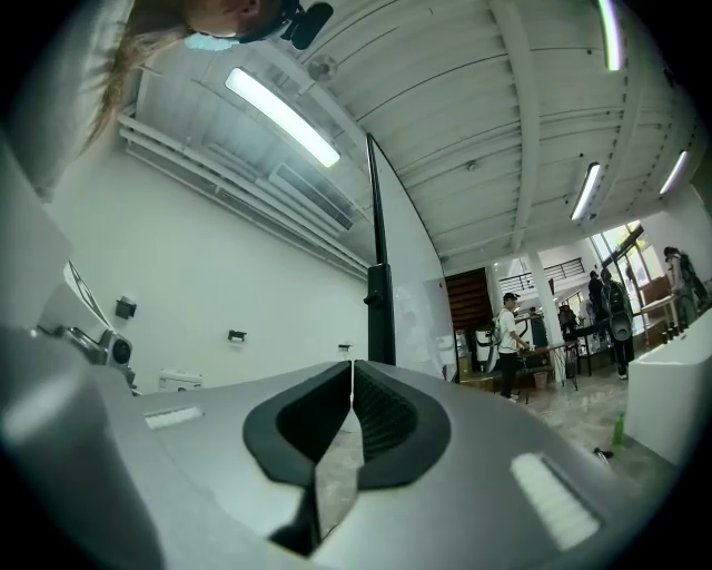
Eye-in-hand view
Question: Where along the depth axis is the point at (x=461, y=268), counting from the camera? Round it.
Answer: about 326 cm

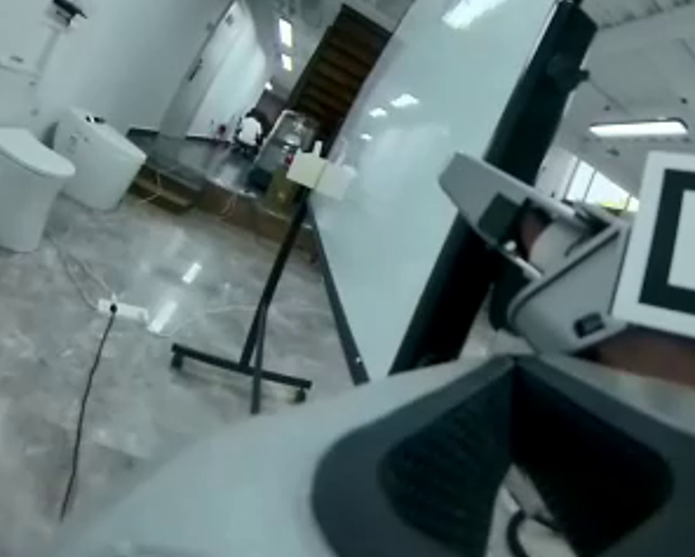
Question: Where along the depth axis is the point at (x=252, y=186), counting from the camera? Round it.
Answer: about 419 cm

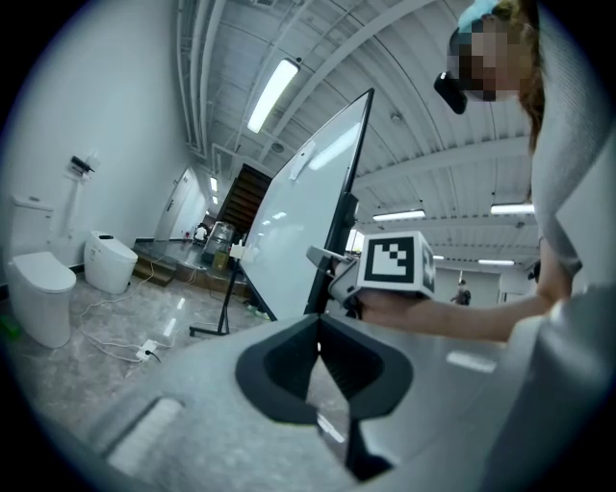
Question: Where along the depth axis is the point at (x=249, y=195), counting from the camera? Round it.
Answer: about 355 cm

